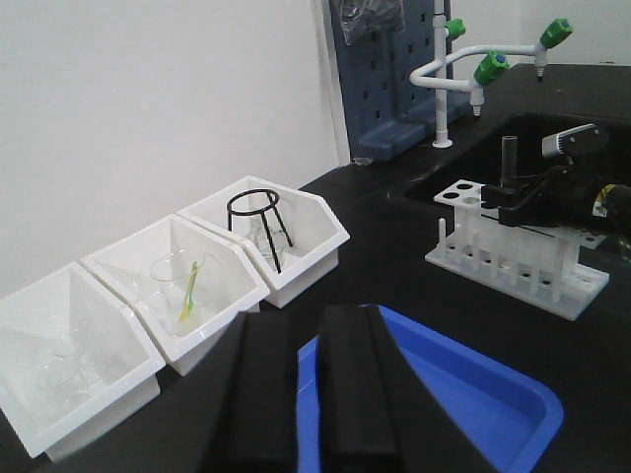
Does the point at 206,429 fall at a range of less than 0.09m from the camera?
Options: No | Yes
Yes
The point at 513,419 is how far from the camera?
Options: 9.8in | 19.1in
19.1in
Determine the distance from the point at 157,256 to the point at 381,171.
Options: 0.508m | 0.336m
0.508m
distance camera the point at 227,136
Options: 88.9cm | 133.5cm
88.9cm
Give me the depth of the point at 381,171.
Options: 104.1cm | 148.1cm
104.1cm
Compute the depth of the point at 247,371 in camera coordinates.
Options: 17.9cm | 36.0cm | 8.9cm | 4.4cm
8.9cm
